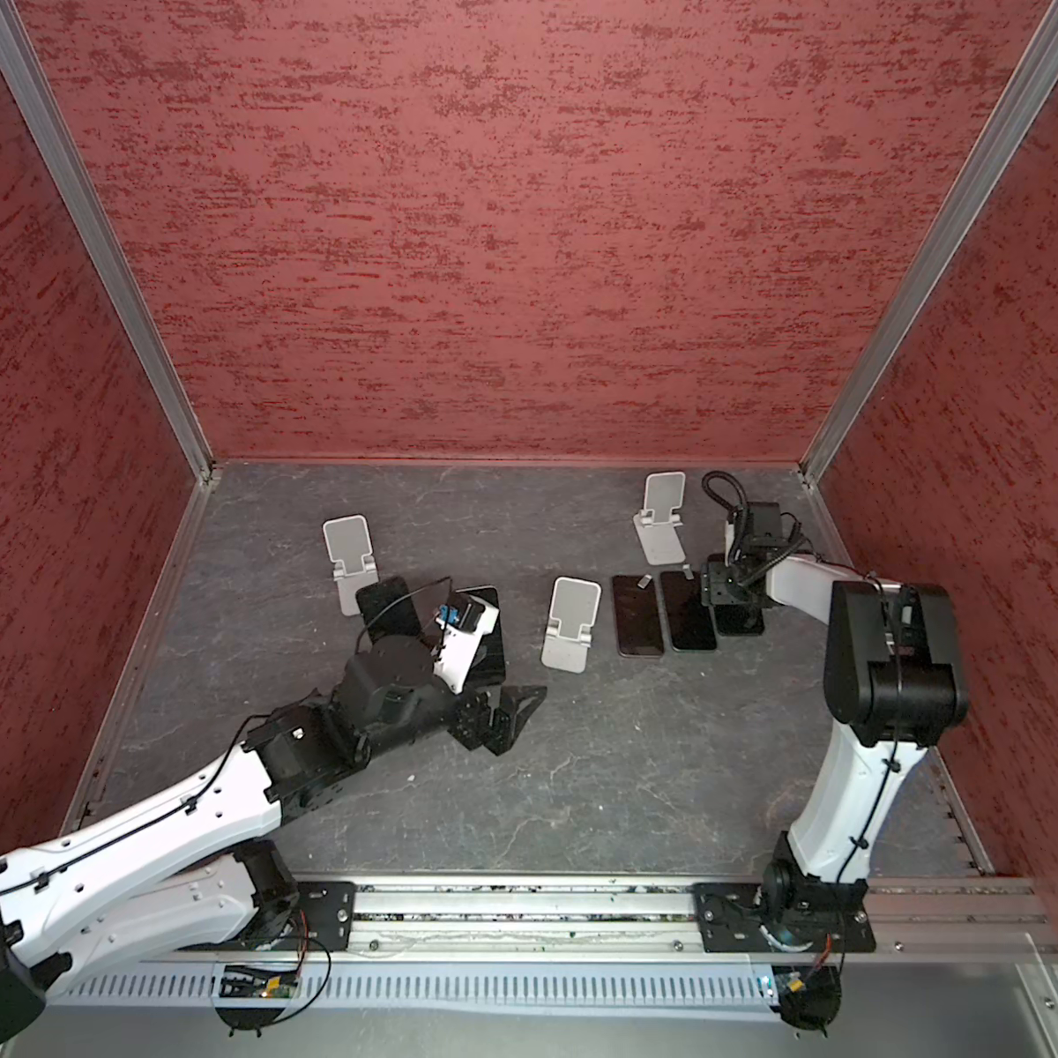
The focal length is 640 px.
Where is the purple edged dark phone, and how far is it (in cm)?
(637, 623), 100.8 cm
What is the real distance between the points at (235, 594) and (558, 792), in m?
0.596
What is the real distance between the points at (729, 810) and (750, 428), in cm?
68.9
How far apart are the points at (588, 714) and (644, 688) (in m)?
0.097
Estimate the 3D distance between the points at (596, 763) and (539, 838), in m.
0.130
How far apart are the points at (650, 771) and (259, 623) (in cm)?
62.4
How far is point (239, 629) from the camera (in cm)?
100.9
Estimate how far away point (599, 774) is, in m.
0.870
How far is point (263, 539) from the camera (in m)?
1.122
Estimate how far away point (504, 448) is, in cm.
124.4
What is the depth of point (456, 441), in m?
1.231
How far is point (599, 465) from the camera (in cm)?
125.9
